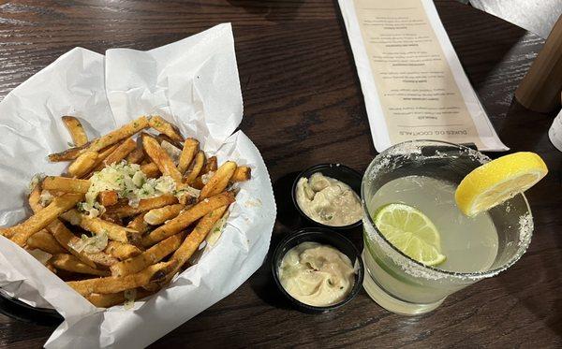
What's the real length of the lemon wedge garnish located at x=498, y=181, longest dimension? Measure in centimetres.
about 5.7 centimetres
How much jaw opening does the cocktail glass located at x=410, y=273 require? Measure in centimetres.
about 10.4 centimetres
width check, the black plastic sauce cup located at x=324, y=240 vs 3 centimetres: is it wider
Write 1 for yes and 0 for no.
1
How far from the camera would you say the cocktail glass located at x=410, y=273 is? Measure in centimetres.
about 49.8 centimetres
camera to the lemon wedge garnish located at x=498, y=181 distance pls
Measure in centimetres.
about 48.9 centimetres
